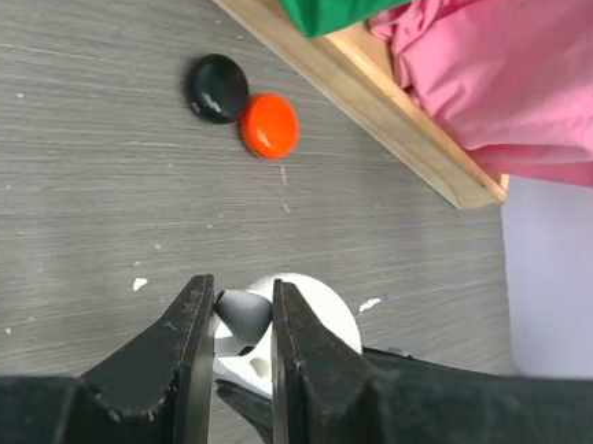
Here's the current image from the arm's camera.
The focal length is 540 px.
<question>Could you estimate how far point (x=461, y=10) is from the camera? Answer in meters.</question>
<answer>0.572</answer>
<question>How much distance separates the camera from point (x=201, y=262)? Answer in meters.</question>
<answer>0.366</answer>
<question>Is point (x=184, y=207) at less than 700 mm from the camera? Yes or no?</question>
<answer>Yes.</answer>
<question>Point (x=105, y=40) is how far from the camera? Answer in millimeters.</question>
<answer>328</answer>
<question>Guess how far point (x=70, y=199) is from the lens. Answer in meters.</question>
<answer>0.304</answer>
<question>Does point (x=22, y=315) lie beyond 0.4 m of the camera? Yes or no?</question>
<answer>No.</answer>
